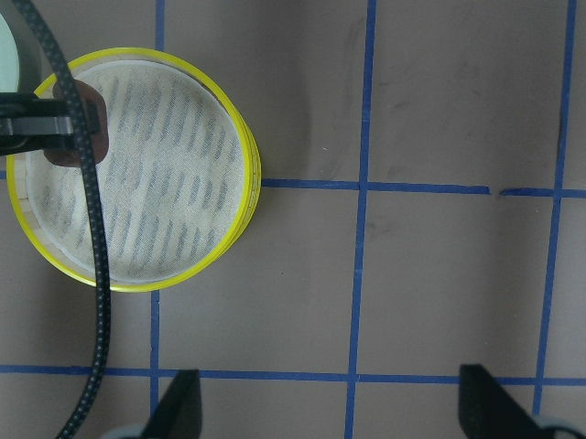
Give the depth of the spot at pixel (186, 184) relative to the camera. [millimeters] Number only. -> 416
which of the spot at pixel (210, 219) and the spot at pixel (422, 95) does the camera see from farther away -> spot at pixel (422, 95)
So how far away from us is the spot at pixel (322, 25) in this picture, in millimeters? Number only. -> 487
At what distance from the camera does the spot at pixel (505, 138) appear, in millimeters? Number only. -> 503
